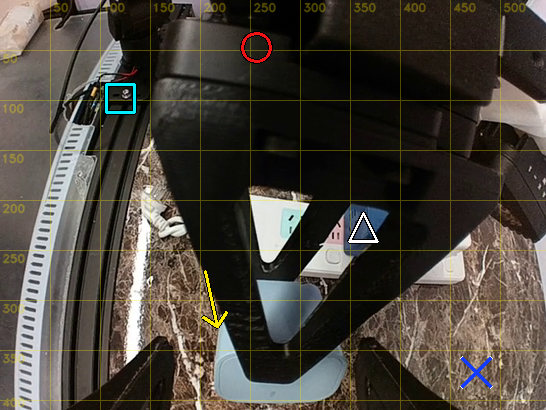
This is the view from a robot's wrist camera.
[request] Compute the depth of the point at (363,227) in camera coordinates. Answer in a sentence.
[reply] Relative to the camera, the point at (363,227) sits at a depth of 27.0 cm.
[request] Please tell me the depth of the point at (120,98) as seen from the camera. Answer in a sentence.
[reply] The range from the camera to the point at (120,98) is 37.7 cm.
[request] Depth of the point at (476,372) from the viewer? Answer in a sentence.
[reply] From the viewpoint of this photo, the point at (476,372) is 29.3 cm away.
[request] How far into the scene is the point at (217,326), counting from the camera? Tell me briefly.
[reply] The depth of the point at (217,326) is 28.6 cm.
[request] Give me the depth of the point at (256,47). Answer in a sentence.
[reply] The photo places the point at (256,47) at a depth of 3.4 cm.
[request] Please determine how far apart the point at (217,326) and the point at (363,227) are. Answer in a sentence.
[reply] Taking depth into account, the point at (217,326) and the point at (363,227) are 17.8 cm apart.
